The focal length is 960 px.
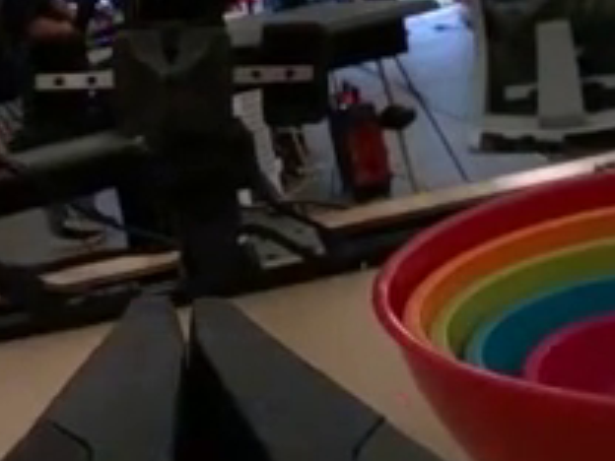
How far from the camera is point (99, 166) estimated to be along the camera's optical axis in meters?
0.743

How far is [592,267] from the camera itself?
0.503 metres

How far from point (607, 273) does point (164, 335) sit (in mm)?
432

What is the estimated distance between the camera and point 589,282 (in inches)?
19.46

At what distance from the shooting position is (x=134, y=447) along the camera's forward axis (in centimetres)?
7.0

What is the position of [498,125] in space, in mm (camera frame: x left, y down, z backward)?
(-427, -249, -2384)

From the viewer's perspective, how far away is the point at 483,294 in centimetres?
47.8

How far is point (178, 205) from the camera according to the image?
743 millimetres

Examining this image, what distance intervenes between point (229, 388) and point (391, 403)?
0.493 meters

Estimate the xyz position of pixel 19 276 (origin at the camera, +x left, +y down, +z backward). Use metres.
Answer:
(0.230, 0.038, -0.743)

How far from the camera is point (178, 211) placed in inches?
29.29

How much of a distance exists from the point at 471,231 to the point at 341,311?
212 mm

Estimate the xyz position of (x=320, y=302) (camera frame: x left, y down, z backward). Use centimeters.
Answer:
(-0.6, 5.2, -71.9)

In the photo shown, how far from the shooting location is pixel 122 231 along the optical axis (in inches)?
32.16

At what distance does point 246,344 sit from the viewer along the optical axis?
0.306 feet

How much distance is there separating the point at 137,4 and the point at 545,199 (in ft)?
0.879
